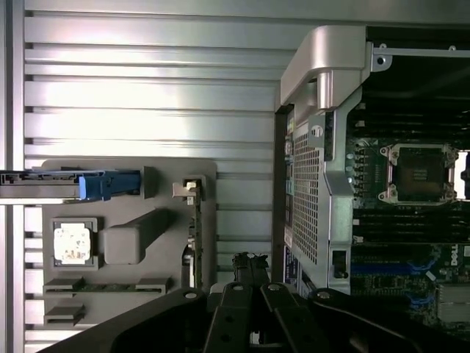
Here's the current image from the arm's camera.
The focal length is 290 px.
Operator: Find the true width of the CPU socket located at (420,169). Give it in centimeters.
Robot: 8.0 centimeters
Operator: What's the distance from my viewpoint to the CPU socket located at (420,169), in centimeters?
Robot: 35.2 centimeters
